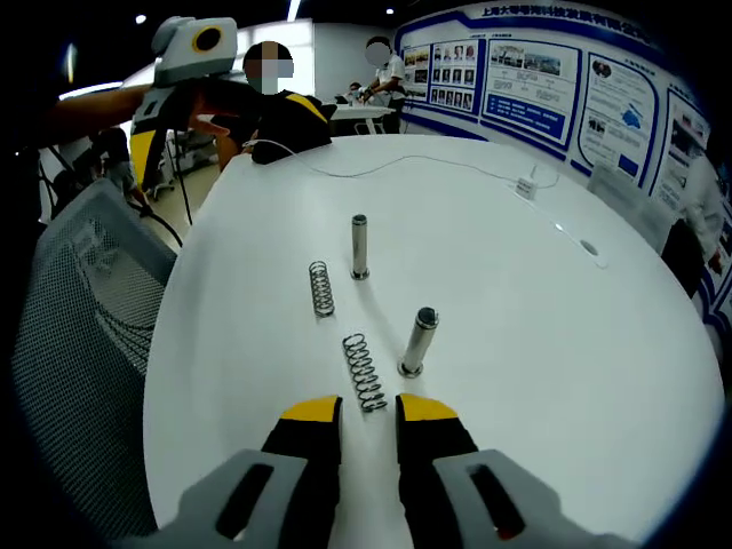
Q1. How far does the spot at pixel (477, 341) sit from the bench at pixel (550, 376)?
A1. approx 7.2 centimetres

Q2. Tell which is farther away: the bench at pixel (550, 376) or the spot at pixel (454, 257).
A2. the spot at pixel (454, 257)

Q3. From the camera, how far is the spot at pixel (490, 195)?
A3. Around 36.9 centimetres.

